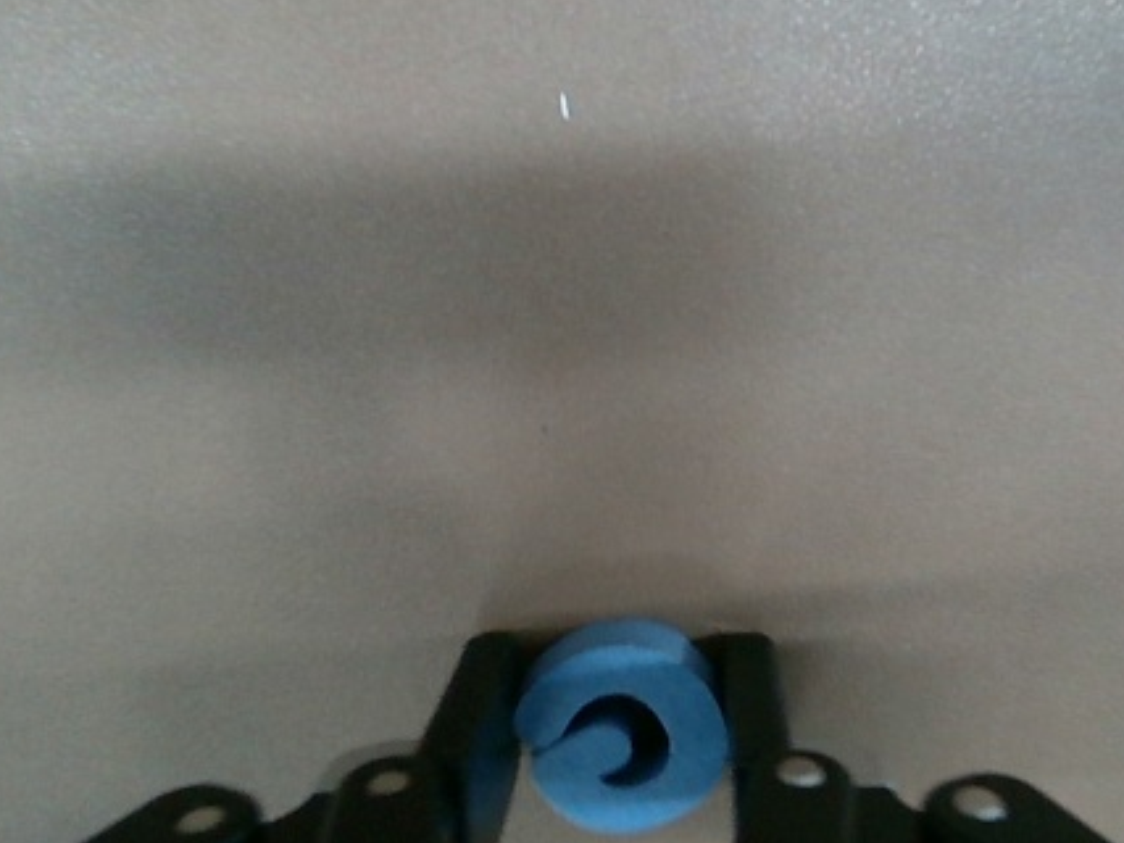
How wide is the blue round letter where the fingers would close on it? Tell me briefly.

2.9 centimeters, roughly.

